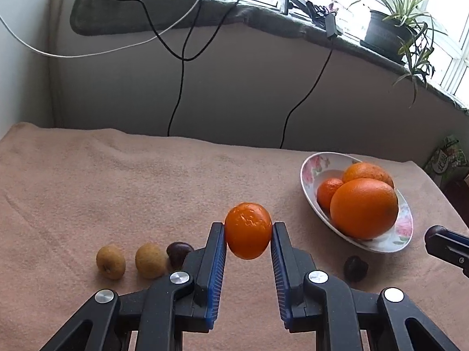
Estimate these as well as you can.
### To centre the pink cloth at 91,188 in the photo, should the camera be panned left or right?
left

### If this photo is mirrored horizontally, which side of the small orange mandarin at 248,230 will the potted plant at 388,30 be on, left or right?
left

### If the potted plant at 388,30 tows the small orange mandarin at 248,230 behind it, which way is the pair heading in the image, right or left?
right

